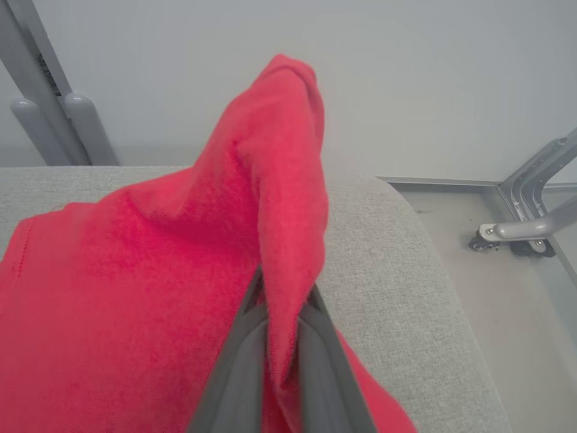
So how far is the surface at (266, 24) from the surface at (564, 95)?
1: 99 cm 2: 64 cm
2
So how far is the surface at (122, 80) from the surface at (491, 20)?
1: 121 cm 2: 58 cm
2
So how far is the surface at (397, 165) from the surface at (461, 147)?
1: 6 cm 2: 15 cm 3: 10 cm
2
